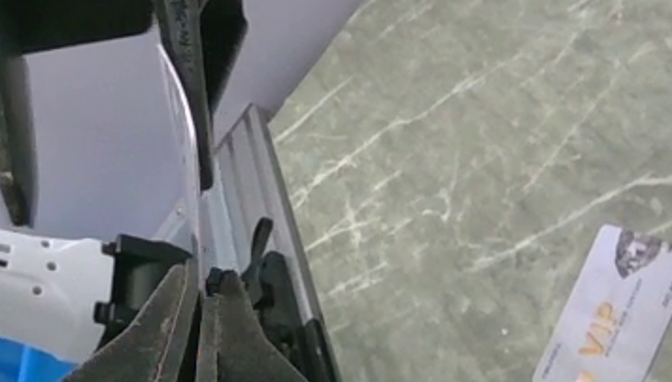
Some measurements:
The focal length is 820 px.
Along the camera's viewing axis, the surface at 474,352 is 45.3 centimeters out.
Measured from the camera, the farther of the VIP card at 618,324 and the surface at 376,112 is the surface at 376,112.
From where the picture was taken, the surface at 65,316 is about 46.6 centimeters away.
The direct distance between the surface at 51,314 and the VIP card at 618,324 works out to 30.3 centimeters.
The surface at 51,314 appears at a camera distance of 46.4 centimeters.
The camera is separated from the surface at 102,263 by 49.0 centimeters.
In camera coordinates, the surface at 65,29 has a depth of 21.8 centimeters.
